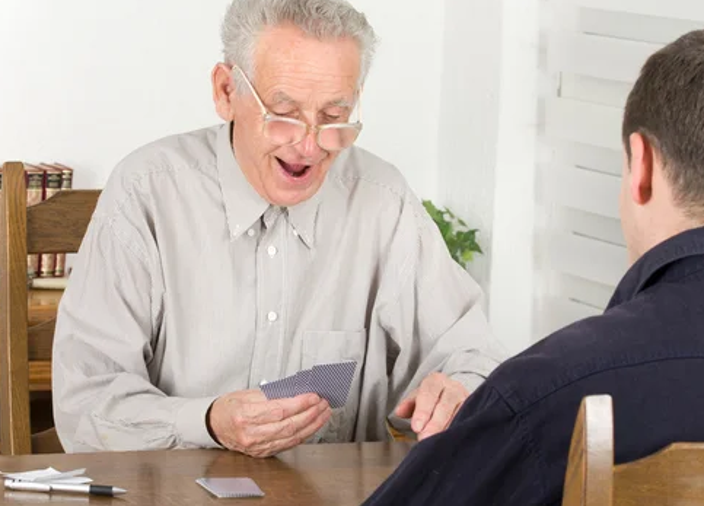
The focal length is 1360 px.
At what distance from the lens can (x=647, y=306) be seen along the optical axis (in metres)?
1.34

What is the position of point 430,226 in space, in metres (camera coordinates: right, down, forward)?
(0.15, -0.05, 2.69)

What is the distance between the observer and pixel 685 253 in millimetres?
1371

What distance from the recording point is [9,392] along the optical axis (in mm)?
2494

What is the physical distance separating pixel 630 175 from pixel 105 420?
44.3 inches

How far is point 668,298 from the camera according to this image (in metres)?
1.35

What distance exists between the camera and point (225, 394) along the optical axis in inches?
92.2

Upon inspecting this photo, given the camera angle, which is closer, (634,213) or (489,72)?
(634,213)

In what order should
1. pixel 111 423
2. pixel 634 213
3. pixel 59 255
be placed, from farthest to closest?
1. pixel 59 255
2. pixel 111 423
3. pixel 634 213

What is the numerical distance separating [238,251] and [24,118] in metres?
1.83

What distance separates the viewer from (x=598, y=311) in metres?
3.97

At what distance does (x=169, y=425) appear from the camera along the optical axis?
7.30ft

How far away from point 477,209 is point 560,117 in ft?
1.49

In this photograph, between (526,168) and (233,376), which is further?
(526,168)

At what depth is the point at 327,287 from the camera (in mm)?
2553

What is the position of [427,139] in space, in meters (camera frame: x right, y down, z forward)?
(0.26, -0.39, 4.64)

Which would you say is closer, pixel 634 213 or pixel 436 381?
pixel 634 213

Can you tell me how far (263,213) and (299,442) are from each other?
53 centimetres

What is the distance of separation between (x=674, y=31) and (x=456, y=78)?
1025mm

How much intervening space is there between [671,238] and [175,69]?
307 cm

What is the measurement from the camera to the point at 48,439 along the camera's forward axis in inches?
102

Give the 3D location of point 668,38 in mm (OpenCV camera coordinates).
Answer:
(847, -574, 3667)

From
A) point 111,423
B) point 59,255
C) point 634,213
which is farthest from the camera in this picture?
point 59,255
